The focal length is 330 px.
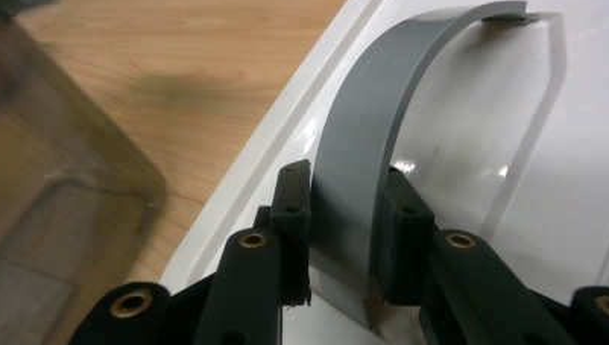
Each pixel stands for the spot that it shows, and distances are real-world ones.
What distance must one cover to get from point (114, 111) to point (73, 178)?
0.062 metres

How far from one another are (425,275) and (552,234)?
0.237 ft

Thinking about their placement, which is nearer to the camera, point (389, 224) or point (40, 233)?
point (389, 224)

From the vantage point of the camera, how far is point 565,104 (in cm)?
14.2

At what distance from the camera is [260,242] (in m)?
0.074

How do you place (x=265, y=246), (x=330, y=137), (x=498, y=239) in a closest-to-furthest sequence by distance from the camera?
(x=265, y=246) → (x=330, y=137) → (x=498, y=239)

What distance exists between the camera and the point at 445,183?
137mm

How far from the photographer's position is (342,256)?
0.092 meters

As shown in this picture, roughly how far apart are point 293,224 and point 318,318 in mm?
60

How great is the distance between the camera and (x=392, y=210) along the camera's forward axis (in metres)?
0.077

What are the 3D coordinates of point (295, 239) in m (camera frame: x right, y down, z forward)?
(-0.002, 0.016, 0.077)

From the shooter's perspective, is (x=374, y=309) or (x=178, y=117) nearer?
(x=374, y=309)

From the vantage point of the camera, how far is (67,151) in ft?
0.815

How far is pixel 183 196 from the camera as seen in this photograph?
0.185 m

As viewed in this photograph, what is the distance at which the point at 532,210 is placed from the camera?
0.404 feet

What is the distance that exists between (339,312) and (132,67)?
0.280 m

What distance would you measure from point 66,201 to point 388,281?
0.741 ft

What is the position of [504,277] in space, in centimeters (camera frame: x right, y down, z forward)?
(3.7, 1.9, 6.0)

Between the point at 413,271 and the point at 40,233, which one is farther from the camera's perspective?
the point at 40,233

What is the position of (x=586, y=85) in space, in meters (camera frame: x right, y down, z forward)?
(0.124, -0.038, 0.144)

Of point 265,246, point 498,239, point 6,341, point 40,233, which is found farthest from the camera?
point 40,233

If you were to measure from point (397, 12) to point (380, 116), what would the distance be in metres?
0.156

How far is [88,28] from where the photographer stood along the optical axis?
388 millimetres
